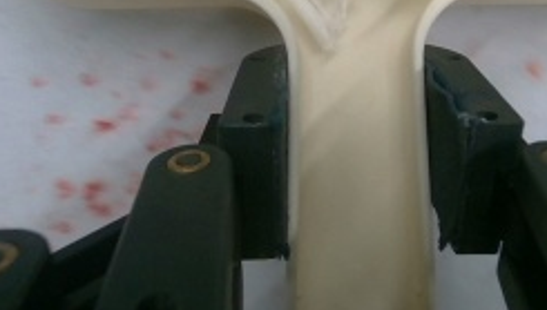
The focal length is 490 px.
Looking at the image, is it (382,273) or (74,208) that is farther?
(74,208)

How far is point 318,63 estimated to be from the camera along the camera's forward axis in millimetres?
96

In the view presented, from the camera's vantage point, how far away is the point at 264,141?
0.216ft

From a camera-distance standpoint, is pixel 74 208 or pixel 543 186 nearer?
pixel 543 186

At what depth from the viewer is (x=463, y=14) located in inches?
4.24

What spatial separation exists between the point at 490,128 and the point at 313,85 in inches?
1.55

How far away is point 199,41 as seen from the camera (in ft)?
0.375

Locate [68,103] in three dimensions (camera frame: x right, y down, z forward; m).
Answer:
(-0.048, -0.012, 0.119)

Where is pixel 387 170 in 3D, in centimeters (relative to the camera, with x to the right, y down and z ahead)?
(2.3, 0.3, 9.4)

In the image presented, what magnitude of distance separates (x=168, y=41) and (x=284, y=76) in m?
0.046

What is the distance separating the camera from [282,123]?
71mm

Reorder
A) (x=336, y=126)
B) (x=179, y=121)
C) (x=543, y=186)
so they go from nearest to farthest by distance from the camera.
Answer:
(x=543, y=186) < (x=336, y=126) < (x=179, y=121)

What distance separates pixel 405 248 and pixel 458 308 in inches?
1.16

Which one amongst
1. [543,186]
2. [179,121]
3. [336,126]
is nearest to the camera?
[543,186]

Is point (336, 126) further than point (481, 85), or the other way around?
point (336, 126)

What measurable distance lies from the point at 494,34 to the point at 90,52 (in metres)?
0.095

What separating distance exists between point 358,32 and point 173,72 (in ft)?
0.150

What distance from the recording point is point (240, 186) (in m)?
0.069

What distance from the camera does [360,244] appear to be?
9.6cm

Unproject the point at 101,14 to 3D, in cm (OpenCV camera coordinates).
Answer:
(-4.0, -3.3, 11.7)

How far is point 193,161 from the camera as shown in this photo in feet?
0.209

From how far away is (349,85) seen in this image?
0.095 metres

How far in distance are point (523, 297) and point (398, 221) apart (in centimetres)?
3.3
